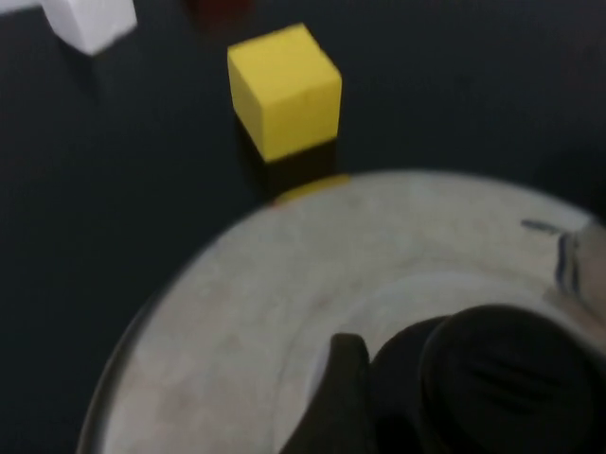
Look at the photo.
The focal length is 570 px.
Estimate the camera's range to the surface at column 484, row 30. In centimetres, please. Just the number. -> 35.0
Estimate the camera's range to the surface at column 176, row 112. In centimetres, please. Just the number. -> 31.2
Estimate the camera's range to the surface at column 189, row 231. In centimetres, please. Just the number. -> 26.3
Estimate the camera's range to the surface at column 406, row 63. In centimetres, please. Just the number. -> 33.3
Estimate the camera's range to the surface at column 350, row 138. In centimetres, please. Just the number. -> 29.8
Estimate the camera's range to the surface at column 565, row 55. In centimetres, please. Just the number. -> 33.5
